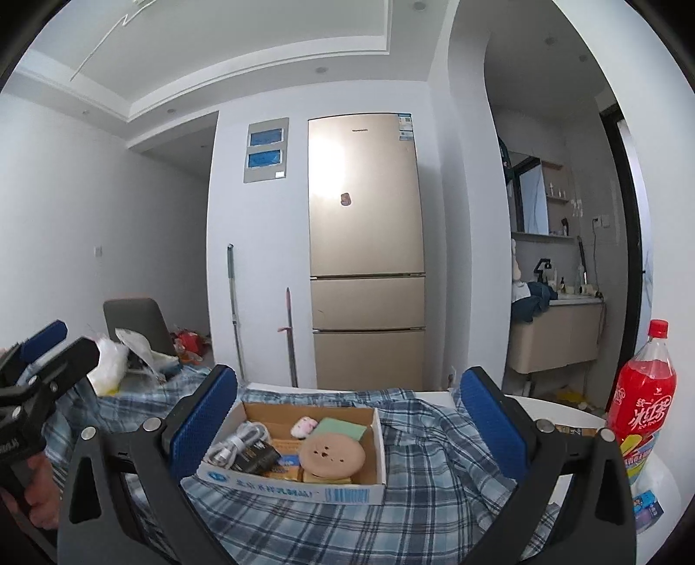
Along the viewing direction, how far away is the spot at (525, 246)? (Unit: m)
1.55 m
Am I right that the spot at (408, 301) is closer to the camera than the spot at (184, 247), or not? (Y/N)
Y
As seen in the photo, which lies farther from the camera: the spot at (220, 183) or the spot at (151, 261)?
The spot at (151, 261)
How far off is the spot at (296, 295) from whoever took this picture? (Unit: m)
1.74 m
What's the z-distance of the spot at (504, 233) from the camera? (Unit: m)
1.17 m
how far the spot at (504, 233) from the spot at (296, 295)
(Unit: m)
1.31 m
